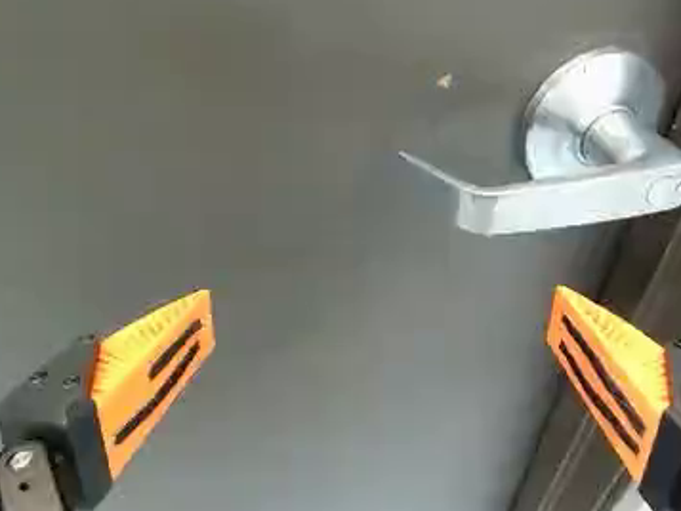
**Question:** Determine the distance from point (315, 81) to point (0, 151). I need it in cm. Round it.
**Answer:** 14 centimetres

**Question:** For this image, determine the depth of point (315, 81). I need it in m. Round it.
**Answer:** 0.21 metres

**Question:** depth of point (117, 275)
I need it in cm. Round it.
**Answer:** 26 centimetres

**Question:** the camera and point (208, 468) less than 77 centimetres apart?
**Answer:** yes

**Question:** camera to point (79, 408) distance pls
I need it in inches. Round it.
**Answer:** 5 inches

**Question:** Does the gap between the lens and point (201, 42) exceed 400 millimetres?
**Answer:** no

